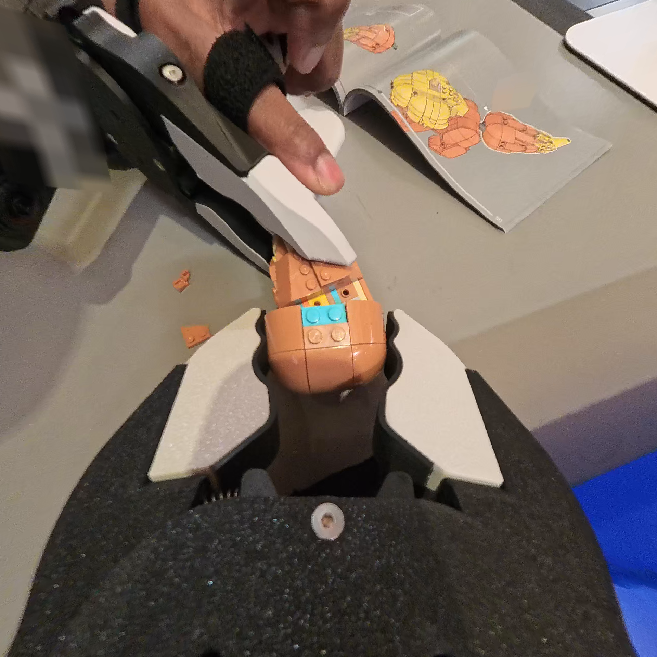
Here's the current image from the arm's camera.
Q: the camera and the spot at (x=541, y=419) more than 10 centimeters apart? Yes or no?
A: Yes
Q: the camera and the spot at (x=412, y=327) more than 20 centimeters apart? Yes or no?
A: No
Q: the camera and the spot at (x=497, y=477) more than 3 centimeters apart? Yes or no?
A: Yes
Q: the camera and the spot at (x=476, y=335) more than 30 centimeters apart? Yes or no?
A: No
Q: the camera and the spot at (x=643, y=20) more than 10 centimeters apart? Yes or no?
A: Yes
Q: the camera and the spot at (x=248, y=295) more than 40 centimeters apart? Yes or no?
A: No
